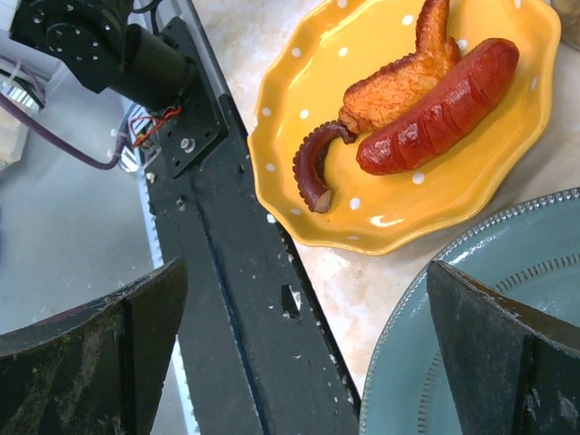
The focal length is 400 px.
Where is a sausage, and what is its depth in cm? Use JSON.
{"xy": [440, 120], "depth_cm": 19.8}
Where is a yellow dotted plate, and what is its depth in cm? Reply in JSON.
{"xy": [355, 33], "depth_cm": 28.0}
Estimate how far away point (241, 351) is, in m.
0.27
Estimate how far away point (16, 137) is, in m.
0.60
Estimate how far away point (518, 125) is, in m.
0.20
